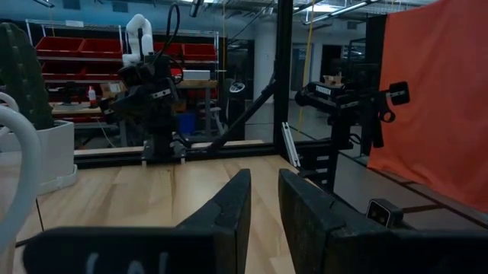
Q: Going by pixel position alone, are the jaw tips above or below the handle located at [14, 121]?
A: The jaw tips appear below the handle located at [14, 121] in the camera image.
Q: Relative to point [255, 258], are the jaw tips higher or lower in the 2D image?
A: The jaw tips are higher in the 2D image.
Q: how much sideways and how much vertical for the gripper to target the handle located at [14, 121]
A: Shift it 11.0 cm left and 2.7 cm up.
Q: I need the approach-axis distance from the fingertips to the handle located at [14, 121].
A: About 0.5 cm, forward only.
